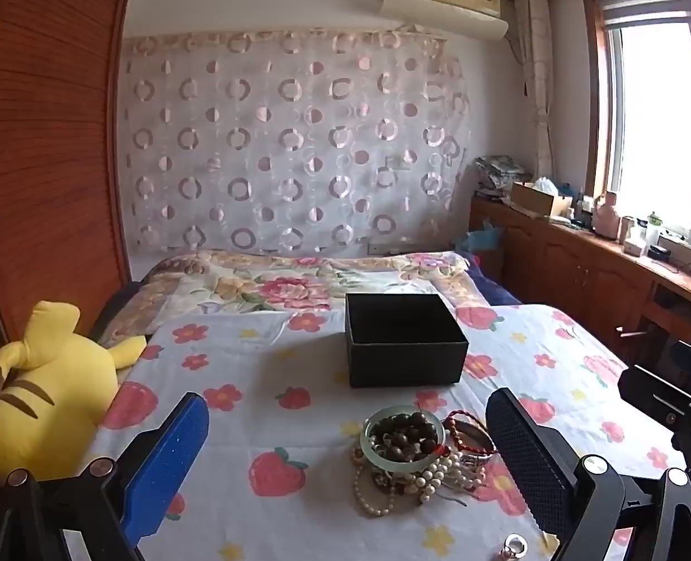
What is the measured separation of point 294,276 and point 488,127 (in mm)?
1833

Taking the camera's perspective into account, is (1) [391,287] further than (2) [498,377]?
Yes

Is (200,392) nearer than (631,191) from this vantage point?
Yes

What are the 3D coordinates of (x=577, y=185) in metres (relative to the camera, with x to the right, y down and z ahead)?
(1.466, -0.620, 1.772)

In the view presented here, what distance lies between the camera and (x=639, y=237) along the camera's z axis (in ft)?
3.888

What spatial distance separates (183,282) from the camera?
118.3cm

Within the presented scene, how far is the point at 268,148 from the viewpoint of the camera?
1.994 metres

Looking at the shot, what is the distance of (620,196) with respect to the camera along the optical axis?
1.333 meters

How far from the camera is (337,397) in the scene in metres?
0.350

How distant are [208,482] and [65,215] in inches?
38.19

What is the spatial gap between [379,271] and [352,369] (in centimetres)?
113.7

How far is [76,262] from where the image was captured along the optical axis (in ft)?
2.752

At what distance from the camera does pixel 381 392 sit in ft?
1.174

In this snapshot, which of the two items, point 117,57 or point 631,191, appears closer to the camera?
point 117,57

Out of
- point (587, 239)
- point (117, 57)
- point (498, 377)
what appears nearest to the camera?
point (498, 377)

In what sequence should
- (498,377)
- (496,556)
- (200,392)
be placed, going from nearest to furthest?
1. (496,556)
2. (200,392)
3. (498,377)

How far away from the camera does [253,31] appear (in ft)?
5.572

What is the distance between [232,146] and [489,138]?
176.8 centimetres

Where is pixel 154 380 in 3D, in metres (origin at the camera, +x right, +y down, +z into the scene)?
(-0.228, 0.116, 0.352)

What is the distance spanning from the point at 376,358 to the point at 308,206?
1.934 metres

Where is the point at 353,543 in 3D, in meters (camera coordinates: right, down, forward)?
(0.005, 0.188, 0.194)

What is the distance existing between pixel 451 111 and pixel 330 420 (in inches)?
90.61

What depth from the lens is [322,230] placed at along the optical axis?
2.255 metres
